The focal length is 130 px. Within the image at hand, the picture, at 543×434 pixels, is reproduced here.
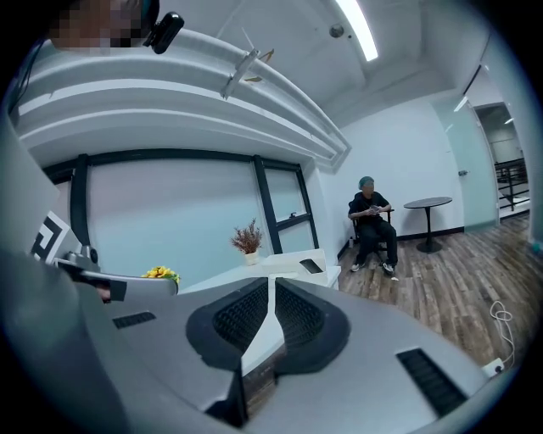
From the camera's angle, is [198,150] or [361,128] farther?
[361,128]

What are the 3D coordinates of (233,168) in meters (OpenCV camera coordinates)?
(-0.405, -0.530, 1.325)

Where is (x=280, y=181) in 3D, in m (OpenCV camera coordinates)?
(0.137, -0.494, 1.779)

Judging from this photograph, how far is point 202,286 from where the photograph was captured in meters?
0.58

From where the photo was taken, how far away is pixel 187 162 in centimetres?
100.0

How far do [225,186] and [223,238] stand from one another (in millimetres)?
513

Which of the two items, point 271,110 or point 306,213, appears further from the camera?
point 306,213

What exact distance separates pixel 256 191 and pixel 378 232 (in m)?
1.79

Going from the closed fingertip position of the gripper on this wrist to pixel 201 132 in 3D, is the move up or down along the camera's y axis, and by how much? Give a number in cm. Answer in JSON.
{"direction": "up", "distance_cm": 69.8}

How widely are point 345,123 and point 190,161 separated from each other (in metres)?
2.93

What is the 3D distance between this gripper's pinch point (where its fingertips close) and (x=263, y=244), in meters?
1.35

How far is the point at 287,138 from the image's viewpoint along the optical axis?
1.53m

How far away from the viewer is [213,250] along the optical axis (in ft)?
3.48

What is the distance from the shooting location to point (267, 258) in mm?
588

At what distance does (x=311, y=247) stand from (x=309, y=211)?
1.968 ft

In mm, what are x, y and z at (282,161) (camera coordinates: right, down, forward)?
(165, -803, 1773)

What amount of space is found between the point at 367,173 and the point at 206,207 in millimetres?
2756

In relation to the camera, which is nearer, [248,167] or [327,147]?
[248,167]

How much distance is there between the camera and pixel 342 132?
2211mm

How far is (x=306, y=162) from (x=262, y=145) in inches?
39.11

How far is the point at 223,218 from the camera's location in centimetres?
117.4

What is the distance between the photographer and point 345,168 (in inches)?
92.91

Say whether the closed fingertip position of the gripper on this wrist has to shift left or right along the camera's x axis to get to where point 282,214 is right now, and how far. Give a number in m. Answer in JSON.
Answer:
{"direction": "right", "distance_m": 0.158}

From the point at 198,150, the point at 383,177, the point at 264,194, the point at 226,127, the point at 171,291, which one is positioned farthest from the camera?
the point at 383,177

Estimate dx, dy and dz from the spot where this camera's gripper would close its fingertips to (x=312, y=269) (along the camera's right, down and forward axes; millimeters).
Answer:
(153, 134, 309)

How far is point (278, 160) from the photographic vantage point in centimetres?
173.1

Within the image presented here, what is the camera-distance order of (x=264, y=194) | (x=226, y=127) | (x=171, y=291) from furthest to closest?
(x=264, y=194) > (x=226, y=127) > (x=171, y=291)
